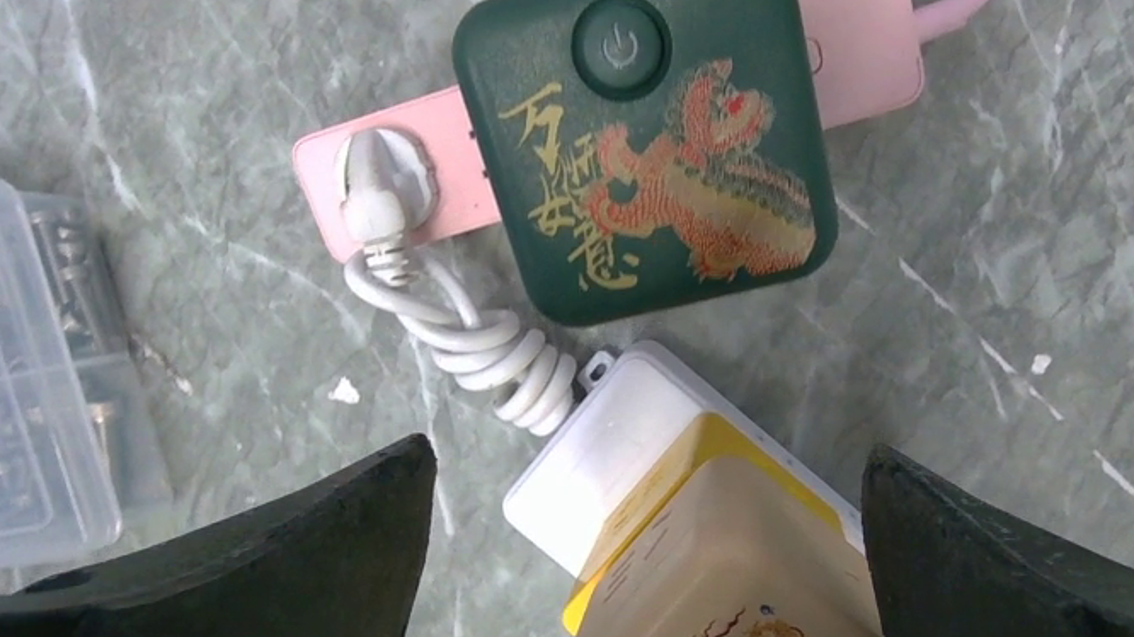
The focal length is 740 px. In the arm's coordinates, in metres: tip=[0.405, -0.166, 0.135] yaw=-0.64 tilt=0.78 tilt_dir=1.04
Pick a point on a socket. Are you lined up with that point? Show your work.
Socket: at (613, 448)
Going straight down, the gripper lands at: (685, 397)
Offset right in the image ≈ -0.022 m
Offset up in the image ≈ -0.016 m
Image right, in the arm's axes = (cos(yaw), sin(yaw)) = (cos(-0.64), sin(-0.64)) = (0.802, -0.597)
Image up, in the arm's axes = (-sin(yaw), cos(yaw)) = (0.597, 0.802)
Move = offset right × image right + offset up × image up = -0.022 × (0.802, -0.597) + (-0.016) × (0.597, 0.802) = (-0.027, 0.000) m
Target = tip + move = (0.405, -0.166) + (-0.027, 0.000) = (0.378, -0.166) m
Length of the move = √((-0.027)² + 0.000²) = 0.027 m
Lined up (within 0.02 m)? 0.027 ≥ 0.02, so no
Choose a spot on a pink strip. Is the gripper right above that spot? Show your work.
Pink strip: at (463, 189)
Going straight down, the gripper lands at: (685, 397)
Offset right in the image ≈ -0.074 m
Offset up in the image ≈ 0.064 m
Image right, in the arm's axes = (cos(yaw), sin(yaw)) = (cos(-0.64), sin(-0.64)) = (0.802, -0.597)
Image up, in the arm's axes = (-sin(yaw), cos(yaw)) = (0.597, 0.802)
Move = offset right × image right + offset up × image up = -0.074 × (0.802, -0.597) + 0.064 × (0.597, 0.802) = (-0.021, 0.096) m
Target = tip + move = (0.405, -0.166) + (-0.021, 0.096) = (0.384, -0.070) m
Length of the move = √((-0.021)² + 0.096²) = 0.098 m
Lined up (within 0.02 m)? 0.098 ≥ 0.02, so no
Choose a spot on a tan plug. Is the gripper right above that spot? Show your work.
Tan plug: at (741, 634)
Going straight down, the gripper lands at: (685, 397)
Offset right in the image ≈ 0.020 m
Offset up in the image ≈ -0.027 m
Image right, in the arm's axes = (cos(yaw), sin(yaw)) = (cos(-0.64), sin(-0.64)) = (0.802, -0.597)
Image up, in the arm's axes = (-sin(yaw), cos(yaw)) = (0.597, 0.802)
Move = offset right × image right + offset up × image up = 0.020 × (0.802, -0.597) + (-0.027) × (0.597, 0.802) = (0.000, -0.034) m
Target = tip + move = (0.405, -0.166) + (0.000, -0.034) = (0.405, -0.200) m
Length of the move = √(0.000² + (-0.034)²) = 0.034 m
Lined up (within 0.02 m)? 0.034 ≥ 0.02, so no
